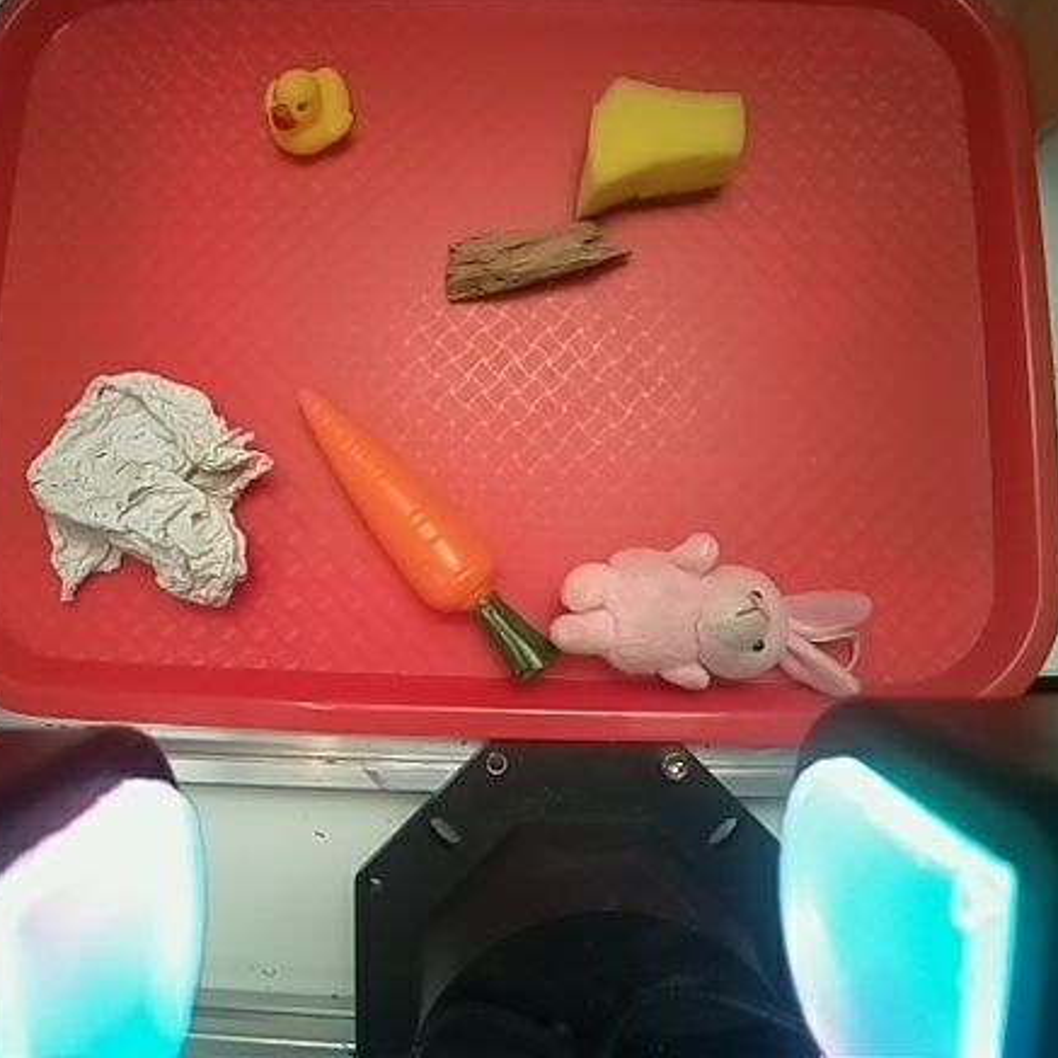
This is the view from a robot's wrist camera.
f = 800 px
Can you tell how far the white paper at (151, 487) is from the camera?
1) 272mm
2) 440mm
1) 272mm
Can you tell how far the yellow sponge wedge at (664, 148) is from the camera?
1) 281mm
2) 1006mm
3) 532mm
1) 281mm
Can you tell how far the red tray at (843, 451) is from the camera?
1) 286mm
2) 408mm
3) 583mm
1) 286mm
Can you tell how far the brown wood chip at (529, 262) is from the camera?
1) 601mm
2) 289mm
2) 289mm
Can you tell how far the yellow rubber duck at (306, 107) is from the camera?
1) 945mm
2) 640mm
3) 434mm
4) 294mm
4) 294mm
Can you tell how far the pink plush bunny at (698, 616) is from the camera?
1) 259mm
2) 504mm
1) 259mm
